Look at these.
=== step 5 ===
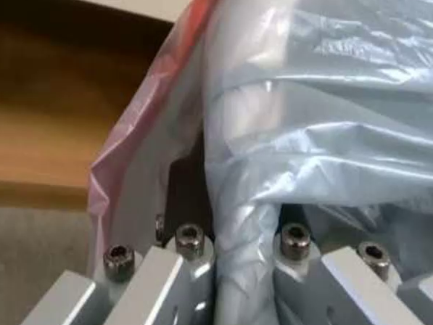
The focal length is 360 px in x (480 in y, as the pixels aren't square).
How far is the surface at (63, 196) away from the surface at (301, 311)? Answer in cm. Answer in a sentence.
From the surface at (63, 196) to the surface at (301, 311) it is 41.4 centimetres.
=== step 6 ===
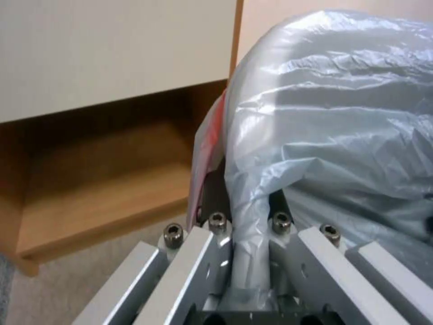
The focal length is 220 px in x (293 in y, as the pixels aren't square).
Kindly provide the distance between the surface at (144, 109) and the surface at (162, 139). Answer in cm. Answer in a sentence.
A string stretched from the surface at (144, 109) to the surface at (162, 139) would measure 10.0 centimetres.
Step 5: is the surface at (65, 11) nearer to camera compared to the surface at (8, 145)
no
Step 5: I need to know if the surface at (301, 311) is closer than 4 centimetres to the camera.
no
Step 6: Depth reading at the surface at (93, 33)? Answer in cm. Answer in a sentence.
In camera coordinates, the surface at (93, 33) has a depth of 21.0 centimetres.
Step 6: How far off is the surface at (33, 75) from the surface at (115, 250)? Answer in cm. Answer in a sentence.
Going straight from the surface at (115, 250) to the surface at (33, 75) covers 33.0 centimetres.
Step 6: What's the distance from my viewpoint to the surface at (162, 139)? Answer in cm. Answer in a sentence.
The depth of the surface at (162, 139) is 54.2 centimetres.
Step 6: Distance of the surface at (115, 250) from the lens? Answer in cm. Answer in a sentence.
The distance from the camera to the surface at (115, 250) is 47.0 centimetres.
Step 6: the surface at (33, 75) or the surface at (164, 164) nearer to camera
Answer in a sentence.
From the camera's viewpoint, the closer of the surface at (33, 75) and the surface at (164, 164) is the surface at (33, 75).
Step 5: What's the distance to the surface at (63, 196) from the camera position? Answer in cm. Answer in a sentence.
The camera is separated from the surface at (63, 196) by 44.7 centimetres.
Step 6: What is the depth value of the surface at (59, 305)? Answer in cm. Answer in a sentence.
Looking through the camera, the surface at (59, 305) is about 41.2 centimetres away.
